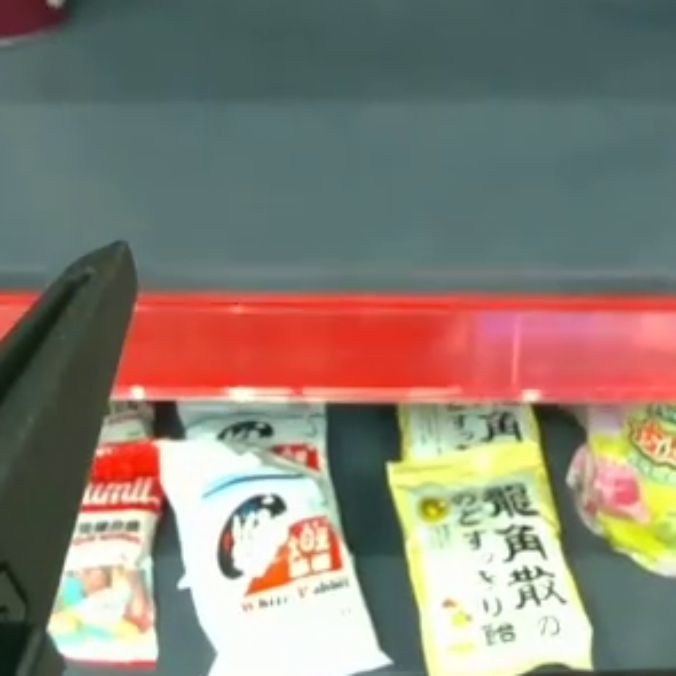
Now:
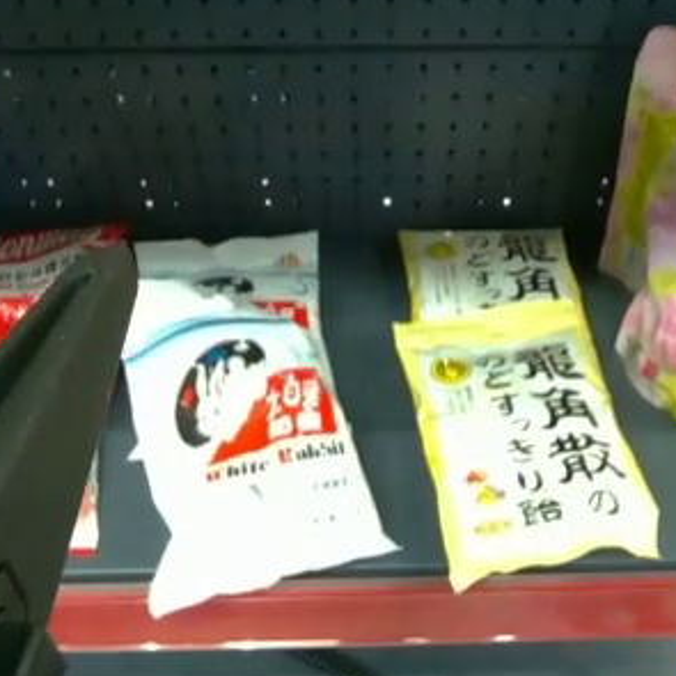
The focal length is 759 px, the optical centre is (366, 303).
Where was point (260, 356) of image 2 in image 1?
[282, 508]
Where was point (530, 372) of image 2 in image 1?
[495, 510]
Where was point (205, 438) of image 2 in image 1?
[239, 573]
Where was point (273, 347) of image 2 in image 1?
[293, 500]
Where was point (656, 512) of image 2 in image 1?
[590, 631]
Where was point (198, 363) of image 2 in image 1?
[234, 514]
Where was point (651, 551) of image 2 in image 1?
[586, 664]
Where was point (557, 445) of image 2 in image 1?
[514, 576]
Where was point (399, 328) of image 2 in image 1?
[392, 467]
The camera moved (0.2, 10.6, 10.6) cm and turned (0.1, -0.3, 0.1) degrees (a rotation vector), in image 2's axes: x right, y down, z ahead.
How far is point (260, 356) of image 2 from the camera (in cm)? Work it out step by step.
Same point in image 1: (282, 508)
Lens distortion: small
Without the rotation = (282, 508) rotated by (-0.1, 0.3, -0.1) degrees = (286, 509)
Disparity in y = 509 − 356 = 153 px
Pixels from centre = 509 − 303 = 206 px
Depth = (focal length × move down − pixels from centre × move ahead) ÷ disparity = (759 × 10.6 − 206 × 10.6) ÷ 153 = (8045.4 − 2183.6) ÷ 153 = 5861.8 ÷ 153 = 38.3 cm
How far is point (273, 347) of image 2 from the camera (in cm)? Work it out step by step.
Same point in image 1: (293, 500)
Lens distortion: small
Without the rotation = (293, 500) rotated by (-0.1, 0.3, -0.1) degrees = (297, 501)
Disparity in y = 501 − 347 = 154 px
Pixels from centre = 501 − 303 = 198 px
Depth = (focal length × move down − pixels from centre × move ahead) ÷ disparity = (759 × 10.6 − 198 × 10.6) ÷ 154 = (8045.4 − 2098.8) ÷ 154 = 5946.6 ÷ 154 = 38.6 cm
